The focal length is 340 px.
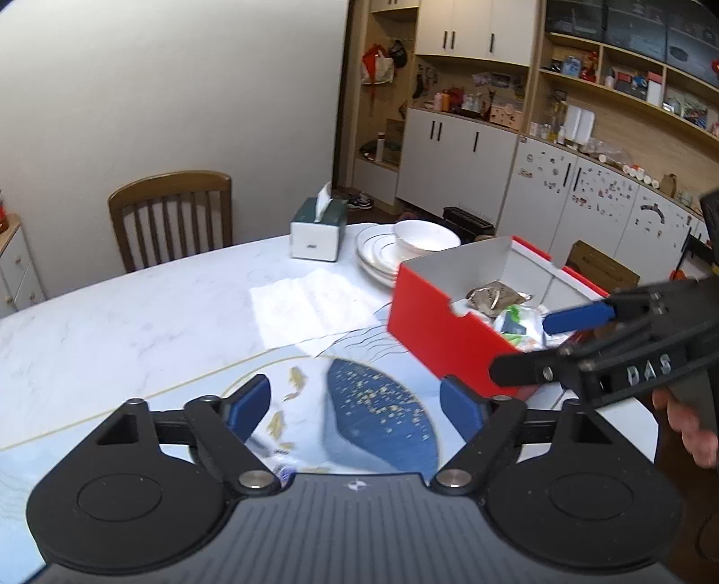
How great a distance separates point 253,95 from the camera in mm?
1021

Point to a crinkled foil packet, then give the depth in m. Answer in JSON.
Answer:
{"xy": [497, 294], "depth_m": 0.494}

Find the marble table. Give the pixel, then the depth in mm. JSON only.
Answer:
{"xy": [135, 315], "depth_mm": 439}

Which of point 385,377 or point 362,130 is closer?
point 385,377

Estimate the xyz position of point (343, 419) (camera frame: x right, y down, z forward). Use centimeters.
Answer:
(-1.3, 13.0, 34.7)

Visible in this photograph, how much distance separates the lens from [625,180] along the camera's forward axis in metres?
1.301

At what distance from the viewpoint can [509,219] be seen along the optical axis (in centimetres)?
200.4

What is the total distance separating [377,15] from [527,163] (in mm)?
2002

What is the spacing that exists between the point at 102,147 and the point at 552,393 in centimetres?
132.0

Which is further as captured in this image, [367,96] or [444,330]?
[367,96]

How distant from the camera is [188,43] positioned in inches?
30.14

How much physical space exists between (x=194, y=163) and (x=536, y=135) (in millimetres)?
1918

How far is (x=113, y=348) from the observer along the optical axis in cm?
37.7

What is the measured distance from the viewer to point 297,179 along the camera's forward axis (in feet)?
4.373

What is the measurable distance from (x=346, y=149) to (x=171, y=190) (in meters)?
2.420

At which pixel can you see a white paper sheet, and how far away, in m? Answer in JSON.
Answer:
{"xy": [310, 306], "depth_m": 0.498}

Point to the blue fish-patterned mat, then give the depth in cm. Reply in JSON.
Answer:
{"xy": [382, 418], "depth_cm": 35.3}

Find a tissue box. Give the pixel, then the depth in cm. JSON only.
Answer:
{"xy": [319, 234], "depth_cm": 58.6}

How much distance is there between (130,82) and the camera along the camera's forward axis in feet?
2.377

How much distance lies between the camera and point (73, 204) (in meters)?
0.803

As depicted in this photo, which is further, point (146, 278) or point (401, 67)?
point (401, 67)

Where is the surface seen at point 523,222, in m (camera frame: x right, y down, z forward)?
(1.067, -0.491, 1.924)
